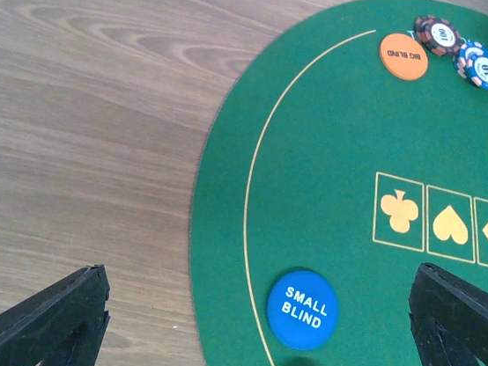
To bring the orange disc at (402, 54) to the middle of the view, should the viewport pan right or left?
right

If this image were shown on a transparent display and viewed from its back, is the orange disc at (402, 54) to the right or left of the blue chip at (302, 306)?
left

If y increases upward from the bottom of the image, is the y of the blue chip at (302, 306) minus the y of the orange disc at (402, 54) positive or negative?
negative

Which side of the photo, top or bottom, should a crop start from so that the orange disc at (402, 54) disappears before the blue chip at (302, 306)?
top

